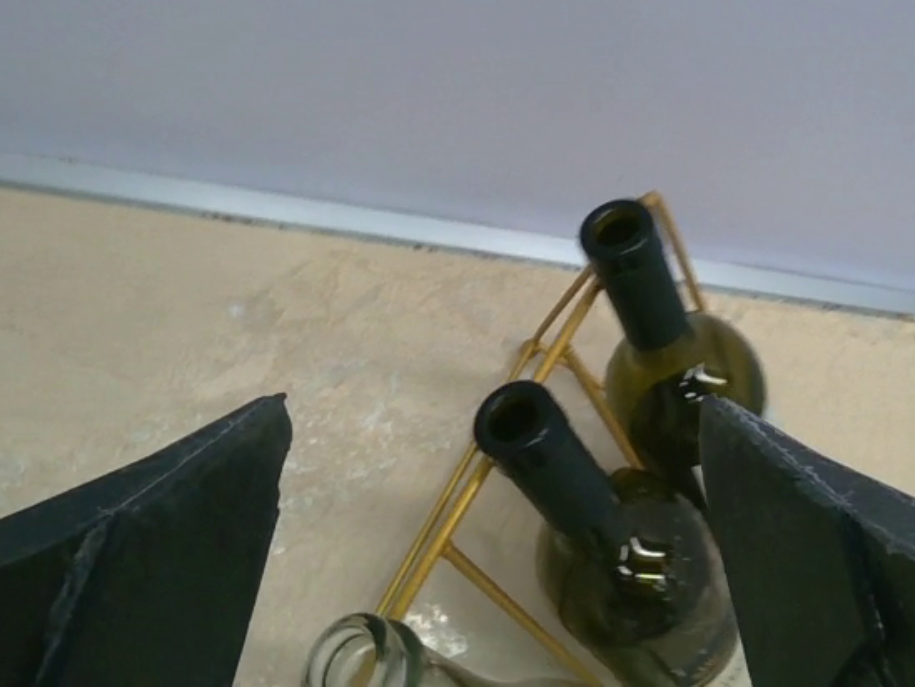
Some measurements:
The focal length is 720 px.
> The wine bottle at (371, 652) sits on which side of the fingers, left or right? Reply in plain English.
I'd say left.
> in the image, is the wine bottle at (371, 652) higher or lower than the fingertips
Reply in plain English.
The wine bottle at (371, 652) is lower in the image.
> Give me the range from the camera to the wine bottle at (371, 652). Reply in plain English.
It's 0.191 m away.
